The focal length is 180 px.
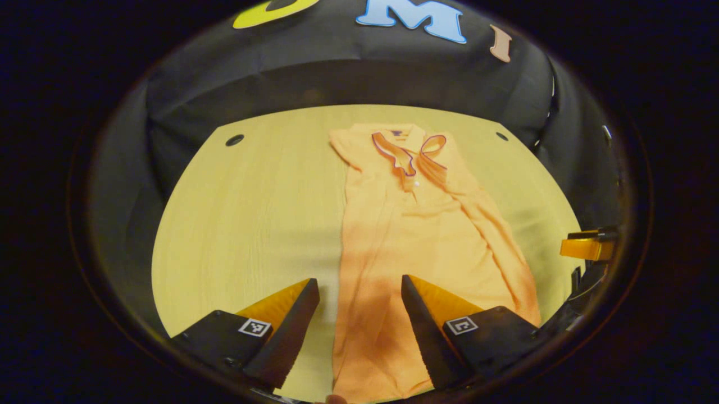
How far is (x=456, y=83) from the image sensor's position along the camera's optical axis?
430mm

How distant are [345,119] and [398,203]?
0.333m

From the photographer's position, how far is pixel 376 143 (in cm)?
34.1

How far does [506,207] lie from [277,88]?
70.7 cm

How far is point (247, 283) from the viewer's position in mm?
184

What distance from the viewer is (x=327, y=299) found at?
0.182m

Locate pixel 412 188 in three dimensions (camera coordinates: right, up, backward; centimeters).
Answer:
(8.4, 3.0, -27.5)

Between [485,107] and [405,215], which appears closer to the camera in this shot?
[405,215]

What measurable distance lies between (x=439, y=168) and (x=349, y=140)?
200 millimetres

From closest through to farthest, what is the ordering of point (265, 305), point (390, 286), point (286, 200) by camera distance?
1. point (265, 305)
2. point (390, 286)
3. point (286, 200)

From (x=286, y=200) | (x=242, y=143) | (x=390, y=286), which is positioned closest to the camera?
(x=390, y=286)

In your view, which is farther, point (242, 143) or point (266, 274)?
point (242, 143)

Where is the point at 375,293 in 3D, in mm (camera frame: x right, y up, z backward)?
(19, -114, -182)

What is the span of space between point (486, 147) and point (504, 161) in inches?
2.79

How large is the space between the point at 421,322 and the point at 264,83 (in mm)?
683

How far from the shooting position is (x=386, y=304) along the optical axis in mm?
173

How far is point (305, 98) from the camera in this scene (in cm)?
45.6

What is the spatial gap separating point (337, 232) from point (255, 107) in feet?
1.830

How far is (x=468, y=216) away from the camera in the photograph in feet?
0.814

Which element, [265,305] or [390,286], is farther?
[390,286]

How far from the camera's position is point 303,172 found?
311mm

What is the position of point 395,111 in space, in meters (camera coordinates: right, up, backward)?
(0.113, 0.333, -0.481)

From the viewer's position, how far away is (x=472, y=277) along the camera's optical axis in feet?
0.620
